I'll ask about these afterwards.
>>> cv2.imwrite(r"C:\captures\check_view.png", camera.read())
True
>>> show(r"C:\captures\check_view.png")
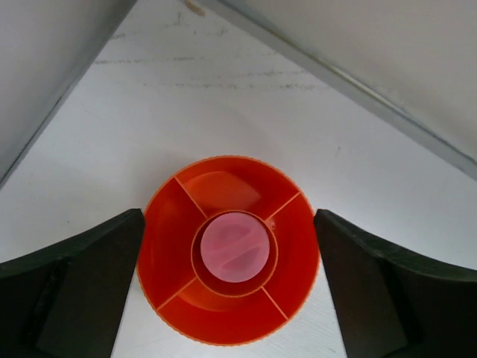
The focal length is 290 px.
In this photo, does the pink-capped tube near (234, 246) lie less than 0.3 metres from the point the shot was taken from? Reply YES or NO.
YES
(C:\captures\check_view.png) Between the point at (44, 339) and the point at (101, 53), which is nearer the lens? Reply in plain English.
Closer: the point at (44, 339)
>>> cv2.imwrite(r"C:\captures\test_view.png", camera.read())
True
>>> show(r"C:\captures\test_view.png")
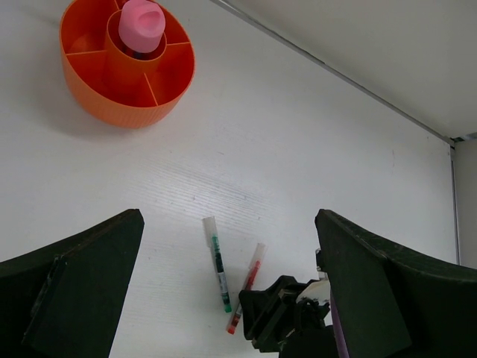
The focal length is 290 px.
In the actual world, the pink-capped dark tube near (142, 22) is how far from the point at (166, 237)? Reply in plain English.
Looks like 0.26 metres.
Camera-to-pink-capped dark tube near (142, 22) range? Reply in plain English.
Estimated at 0.28 metres.
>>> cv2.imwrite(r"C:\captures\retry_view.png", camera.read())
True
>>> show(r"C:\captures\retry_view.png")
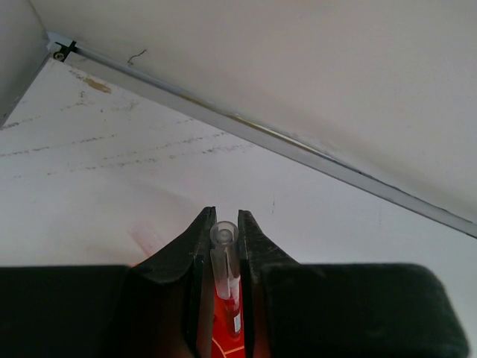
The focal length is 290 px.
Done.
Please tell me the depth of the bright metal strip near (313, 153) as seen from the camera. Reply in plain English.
It's 0.39 metres away.
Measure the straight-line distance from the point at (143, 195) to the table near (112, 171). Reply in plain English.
Best guess: 0.04 metres.
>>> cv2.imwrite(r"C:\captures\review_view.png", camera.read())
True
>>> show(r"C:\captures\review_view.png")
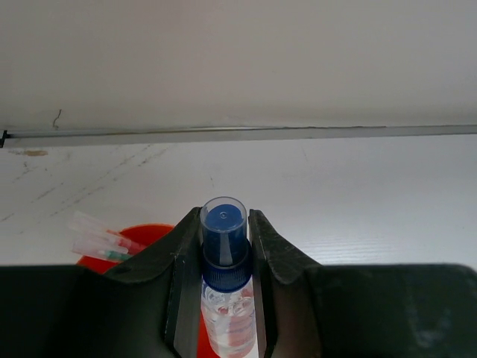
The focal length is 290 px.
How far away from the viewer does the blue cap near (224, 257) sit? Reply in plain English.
Close to 0.12 metres.
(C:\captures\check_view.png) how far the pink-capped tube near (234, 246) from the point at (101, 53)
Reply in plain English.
My estimate is 0.27 metres.
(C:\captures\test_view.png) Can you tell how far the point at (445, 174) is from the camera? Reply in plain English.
0.80 metres.
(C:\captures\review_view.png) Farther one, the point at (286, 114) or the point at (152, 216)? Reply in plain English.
The point at (286, 114) sits farther back.
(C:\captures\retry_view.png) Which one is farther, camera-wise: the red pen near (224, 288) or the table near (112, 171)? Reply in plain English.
The table is further.
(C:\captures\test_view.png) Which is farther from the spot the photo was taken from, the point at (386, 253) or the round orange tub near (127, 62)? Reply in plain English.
The round orange tub near (127, 62) is more distant.
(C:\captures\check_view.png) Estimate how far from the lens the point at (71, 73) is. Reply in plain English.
That's 0.33 metres.
